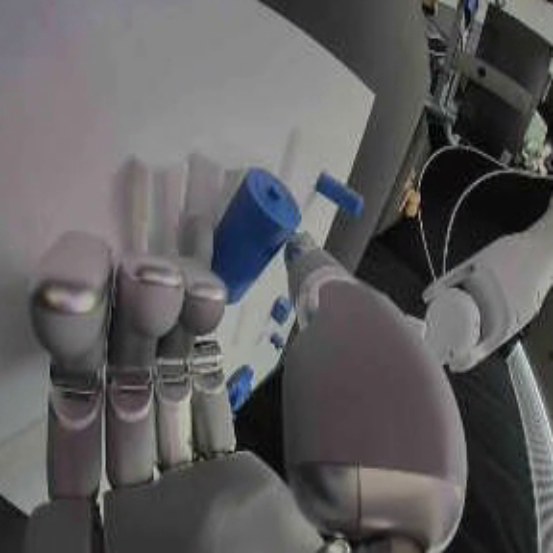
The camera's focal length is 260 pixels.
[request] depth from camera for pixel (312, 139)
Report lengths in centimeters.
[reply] Approx. 19.8 centimeters
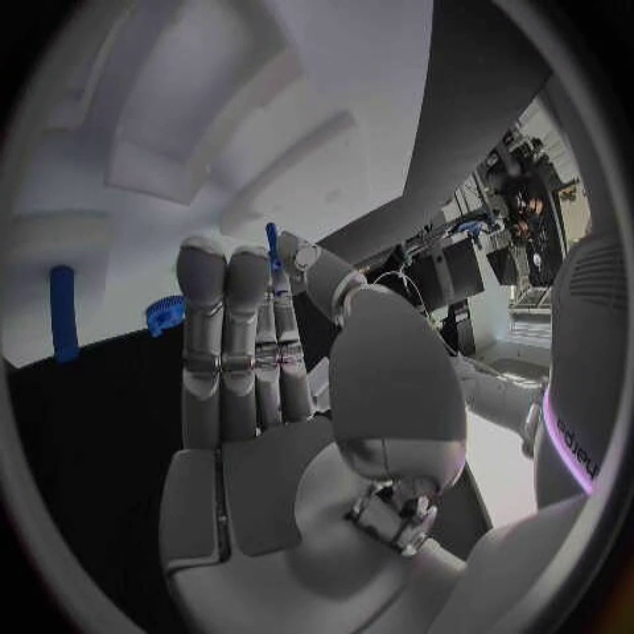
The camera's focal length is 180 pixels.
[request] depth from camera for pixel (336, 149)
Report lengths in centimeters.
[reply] Approx. 9.6 centimeters
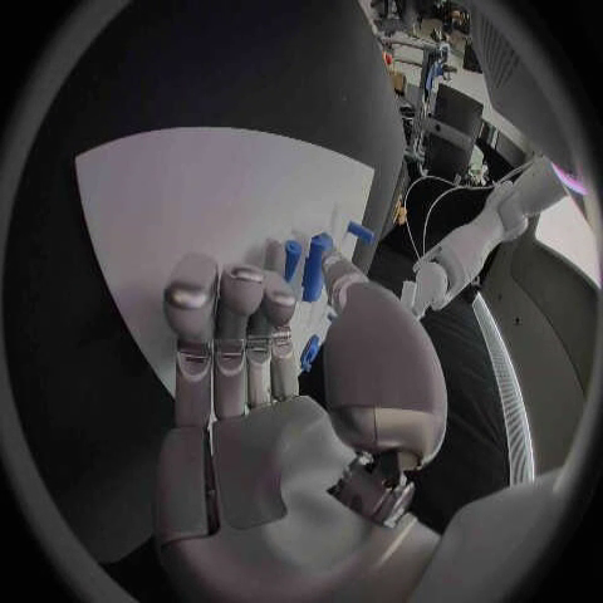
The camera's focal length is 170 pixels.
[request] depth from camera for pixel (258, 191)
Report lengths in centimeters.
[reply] Approx. 11.2 centimeters
